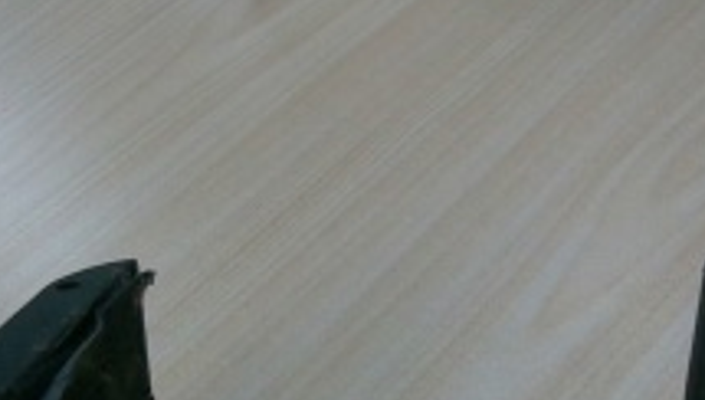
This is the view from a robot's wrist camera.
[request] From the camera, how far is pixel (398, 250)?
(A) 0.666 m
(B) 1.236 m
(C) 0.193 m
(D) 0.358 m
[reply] (C) 0.193 m
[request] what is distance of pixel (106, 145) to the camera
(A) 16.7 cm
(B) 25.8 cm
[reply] (B) 25.8 cm
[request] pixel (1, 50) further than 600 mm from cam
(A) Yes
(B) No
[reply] (B) No
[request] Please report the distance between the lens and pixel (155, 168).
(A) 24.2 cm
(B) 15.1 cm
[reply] (A) 24.2 cm
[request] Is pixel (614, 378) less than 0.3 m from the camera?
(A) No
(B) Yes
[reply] (B) Yes
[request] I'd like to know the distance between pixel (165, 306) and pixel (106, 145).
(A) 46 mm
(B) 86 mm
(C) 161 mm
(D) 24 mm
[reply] (B) 86 mm
